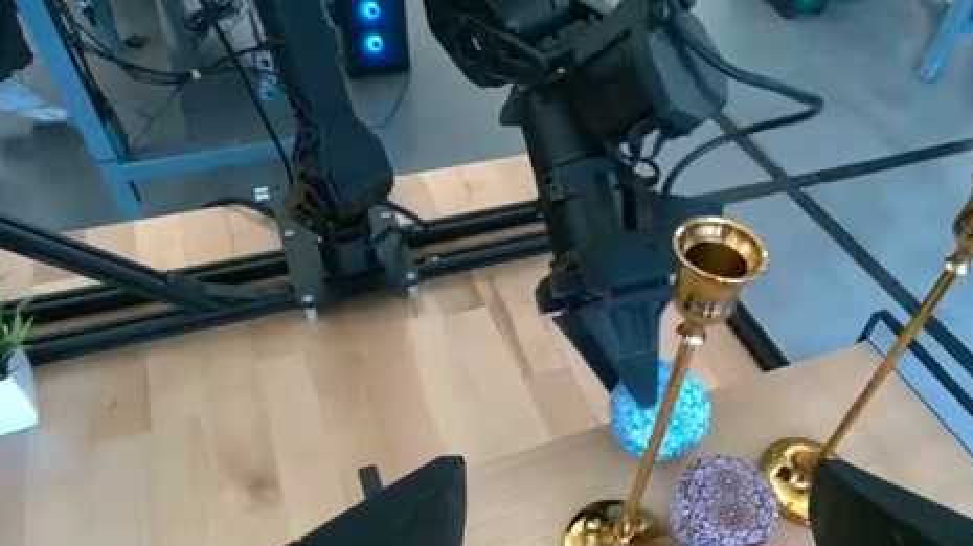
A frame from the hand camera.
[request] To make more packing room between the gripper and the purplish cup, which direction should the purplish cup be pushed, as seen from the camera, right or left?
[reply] Right
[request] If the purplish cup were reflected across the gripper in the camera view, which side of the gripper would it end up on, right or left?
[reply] Left
